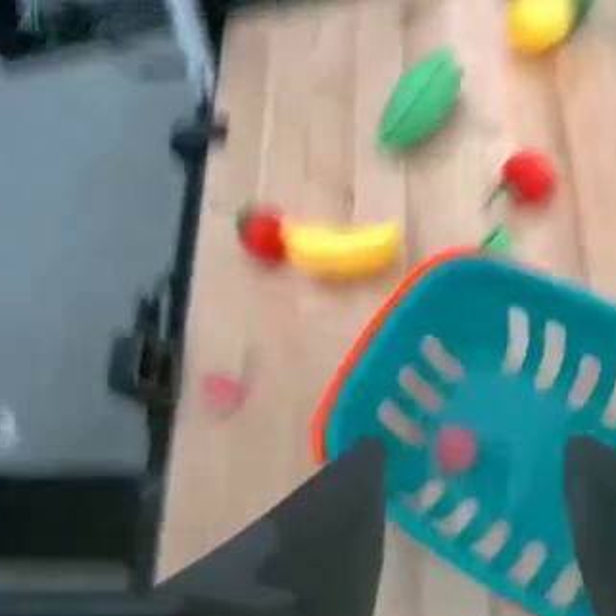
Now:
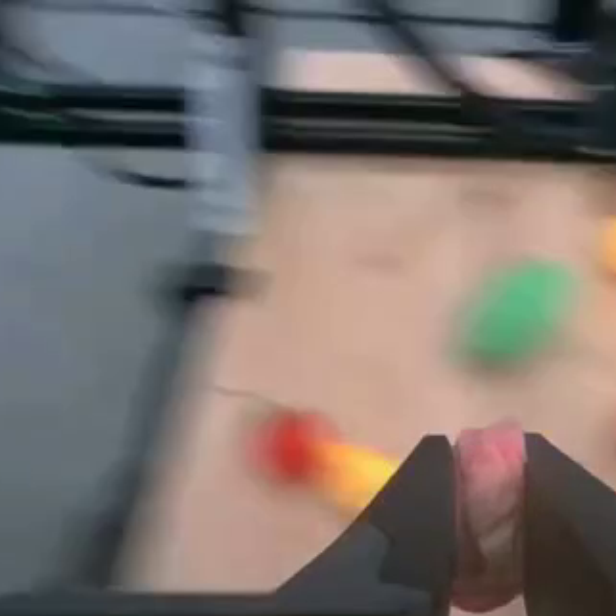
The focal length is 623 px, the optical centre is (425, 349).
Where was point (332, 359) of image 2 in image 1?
[295, 170]
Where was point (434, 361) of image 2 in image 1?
[369, 155]
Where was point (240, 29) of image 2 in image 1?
out of view
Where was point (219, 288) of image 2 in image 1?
[210, 135]
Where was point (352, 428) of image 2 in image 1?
[311, 216]
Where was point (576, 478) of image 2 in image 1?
on the gripper
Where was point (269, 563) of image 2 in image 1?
[265, 319]
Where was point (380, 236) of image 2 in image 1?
[326, 64]
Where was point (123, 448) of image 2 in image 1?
[165, 259]
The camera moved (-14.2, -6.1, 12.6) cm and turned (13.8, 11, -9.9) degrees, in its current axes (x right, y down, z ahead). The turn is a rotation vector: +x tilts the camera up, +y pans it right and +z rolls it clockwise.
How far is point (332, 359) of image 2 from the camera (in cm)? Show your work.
Match in image 1: (295, 170)
Lens distortion: small
Without the rotation = (295, 170) rotated by (-13.8, -11, 9.9) degrees = (193, 289)
Parallax in x = 193 − 332 = -139 px
Pixels from centre = 193 − 425 = -232 px
Depth = (focal length × move right − pixels from centre × move ahead) ÷ parallax = (623 × (-14.2) − (-232) × 12.6) ÷ (-139) = (-8846.6 − (-2923.2)) ÷ (-139) = -5923.4 ÷ (-139) = 42.6 cm
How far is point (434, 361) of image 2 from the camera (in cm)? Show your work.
Match in image 1: (369, 155)
Lens distortion: small
Without the rotation = (369, 155) rotated by (-13.8, -11, 9.9) degrees = (272, 290)
Parallax in x = 272 − 434 = -162 px
Pixels from centre = 272 − 425 = -153 px
Depth = (focal length × move right − pixels from centre × move ahead) ÷ parallax = (623 × (-14.2) − (-153) × 12.6) ÷ (-162) = (-8846.6 − (-1927.8)) ÷ (-162) = -6918.8 ÷ (-162) = 42.7 cm
